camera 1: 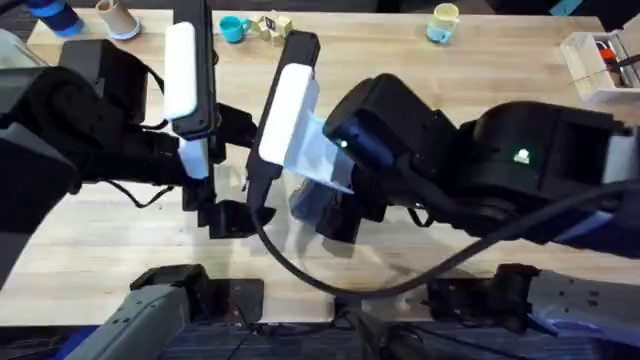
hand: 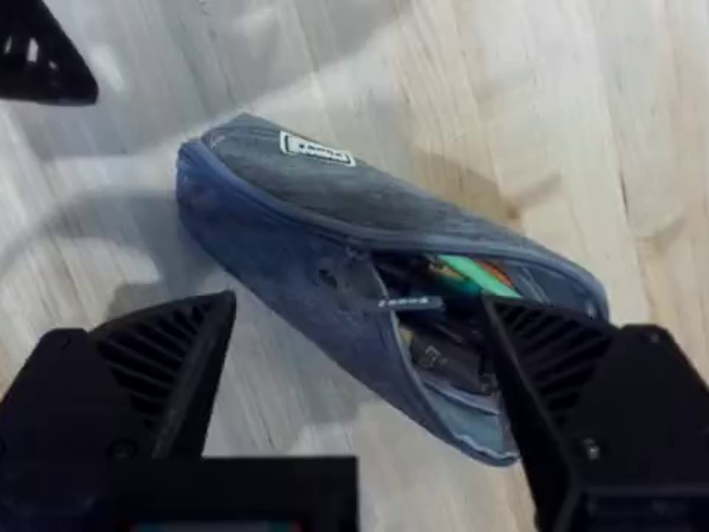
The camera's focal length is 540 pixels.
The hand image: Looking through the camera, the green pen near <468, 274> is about 28.9 centimetres away.
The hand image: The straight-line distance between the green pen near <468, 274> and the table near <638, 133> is 17.5 centimetres.
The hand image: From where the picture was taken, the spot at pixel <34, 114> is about 26.1 centimetres away.
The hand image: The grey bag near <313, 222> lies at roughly 21.9 centimetres from the camera.
